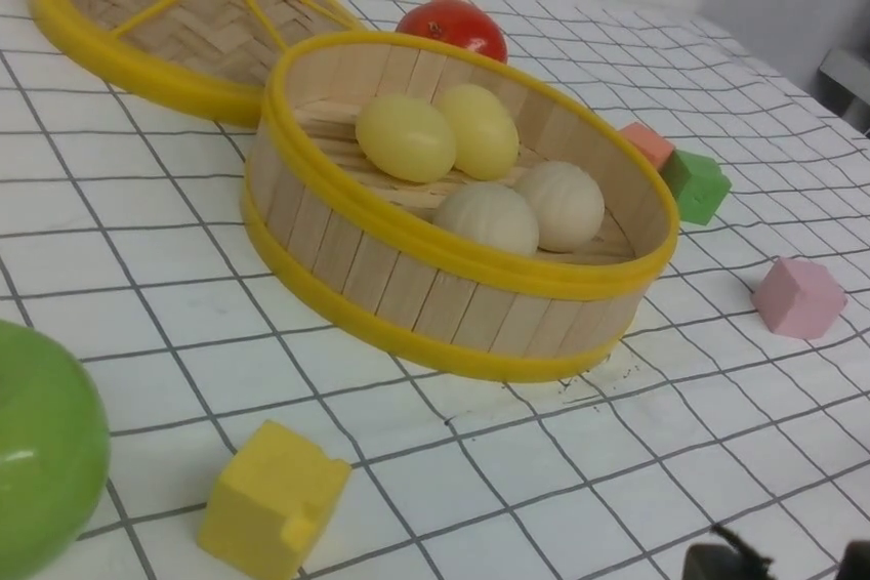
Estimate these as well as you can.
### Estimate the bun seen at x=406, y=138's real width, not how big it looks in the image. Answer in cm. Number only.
5.2

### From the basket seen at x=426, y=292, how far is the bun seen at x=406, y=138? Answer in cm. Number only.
10.0

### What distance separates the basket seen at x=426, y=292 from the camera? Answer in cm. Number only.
40.1

